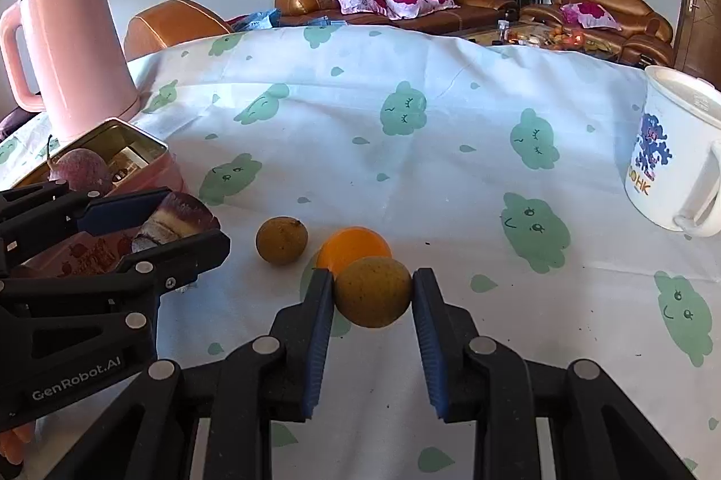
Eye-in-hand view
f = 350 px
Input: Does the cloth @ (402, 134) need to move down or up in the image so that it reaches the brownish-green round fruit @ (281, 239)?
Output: Down.
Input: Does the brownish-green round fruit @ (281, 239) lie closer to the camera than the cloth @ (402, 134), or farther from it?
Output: Closer.
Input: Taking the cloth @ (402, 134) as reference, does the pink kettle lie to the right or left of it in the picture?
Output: Left.
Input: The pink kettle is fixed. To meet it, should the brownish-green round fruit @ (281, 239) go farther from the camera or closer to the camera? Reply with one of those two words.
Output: Farther.
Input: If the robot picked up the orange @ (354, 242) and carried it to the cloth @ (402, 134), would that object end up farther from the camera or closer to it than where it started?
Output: Farther.
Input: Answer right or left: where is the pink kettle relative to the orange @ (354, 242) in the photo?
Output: Left.
